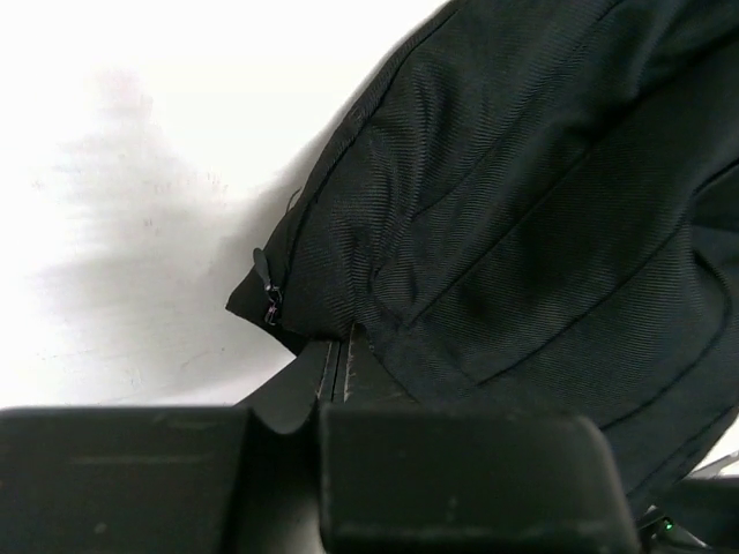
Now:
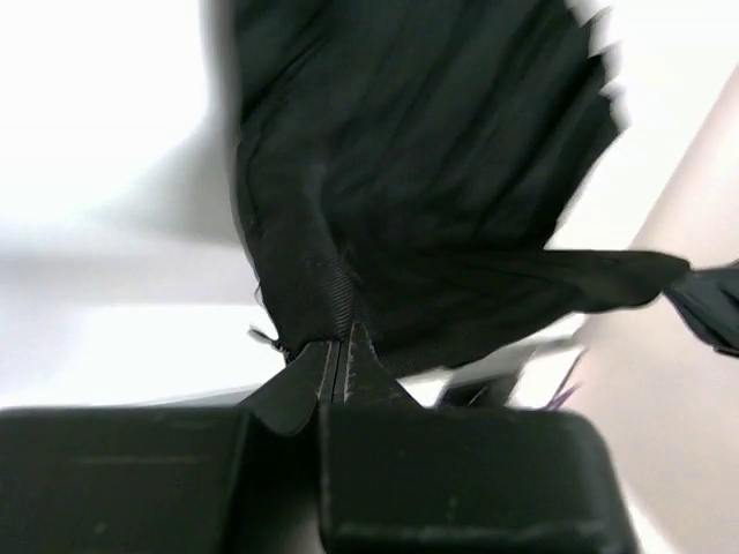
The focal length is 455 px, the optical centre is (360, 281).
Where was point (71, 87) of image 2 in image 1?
out of view
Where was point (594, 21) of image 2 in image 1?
out of view
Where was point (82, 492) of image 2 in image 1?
on the gripper
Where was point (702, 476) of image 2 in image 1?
out of view
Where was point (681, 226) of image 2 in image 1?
out of view
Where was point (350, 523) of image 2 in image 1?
on the gripper
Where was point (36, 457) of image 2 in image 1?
on the gripper
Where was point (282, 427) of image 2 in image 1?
on the gripper
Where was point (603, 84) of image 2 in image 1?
out of view
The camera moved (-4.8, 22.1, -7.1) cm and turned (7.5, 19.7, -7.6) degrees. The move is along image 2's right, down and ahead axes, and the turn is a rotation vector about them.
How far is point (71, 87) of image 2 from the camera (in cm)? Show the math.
In image 1: out of view, so can't triangulate
Depth: about 20.4 cm
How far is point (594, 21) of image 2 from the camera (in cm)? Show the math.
In image 1: out of view, so can't triangulate
Depth: about 39.0 cm
